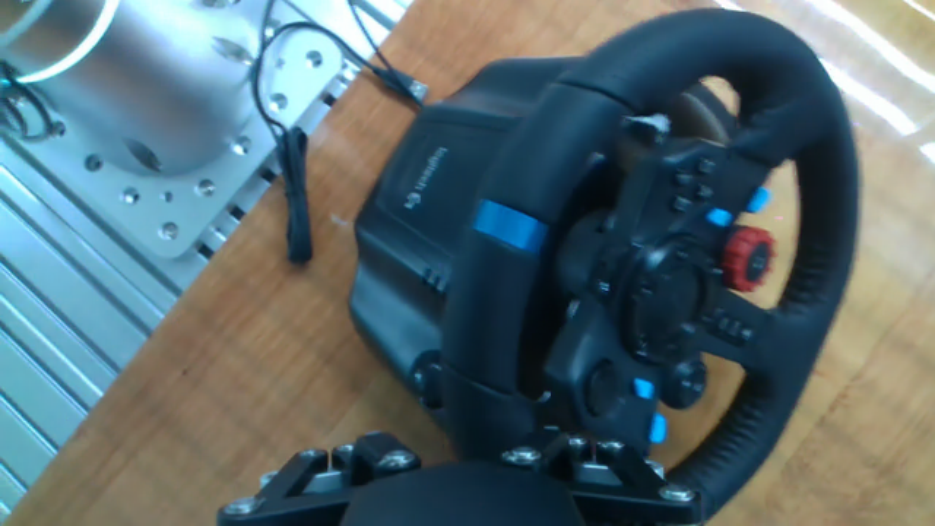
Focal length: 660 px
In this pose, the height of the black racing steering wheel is 0.26m.
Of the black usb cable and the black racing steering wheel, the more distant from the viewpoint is the black usb cable.
